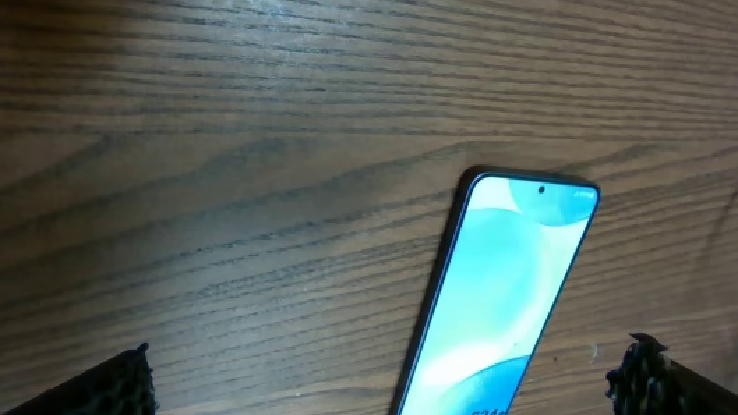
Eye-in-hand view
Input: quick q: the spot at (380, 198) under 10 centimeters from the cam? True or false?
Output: false
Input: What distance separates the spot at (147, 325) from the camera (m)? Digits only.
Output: 0.170
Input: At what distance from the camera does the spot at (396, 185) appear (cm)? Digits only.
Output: 18.3
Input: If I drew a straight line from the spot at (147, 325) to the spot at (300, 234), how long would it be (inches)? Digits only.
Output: 2.6
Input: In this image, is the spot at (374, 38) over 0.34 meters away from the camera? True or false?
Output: false
